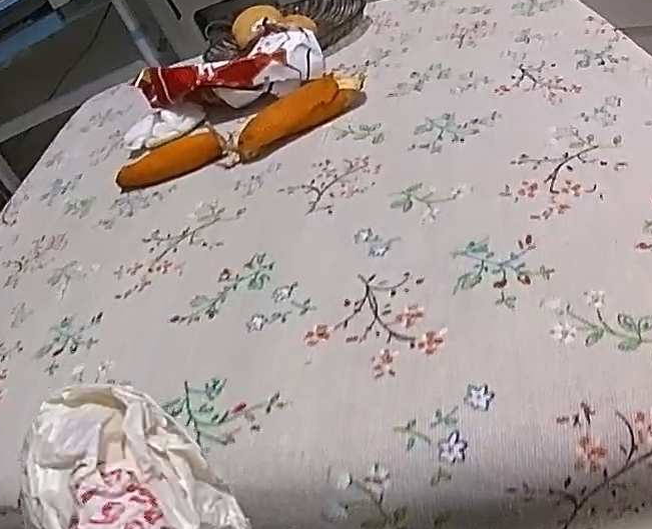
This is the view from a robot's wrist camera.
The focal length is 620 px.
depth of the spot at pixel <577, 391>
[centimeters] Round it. 17 cm
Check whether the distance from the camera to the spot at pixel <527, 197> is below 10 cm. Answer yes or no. no
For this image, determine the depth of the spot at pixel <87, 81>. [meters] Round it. 1.52 m
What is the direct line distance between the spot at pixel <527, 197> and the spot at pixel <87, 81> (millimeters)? 1520 mm
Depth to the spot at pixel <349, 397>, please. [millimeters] 194 mm
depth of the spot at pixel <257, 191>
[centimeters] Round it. 33 cm
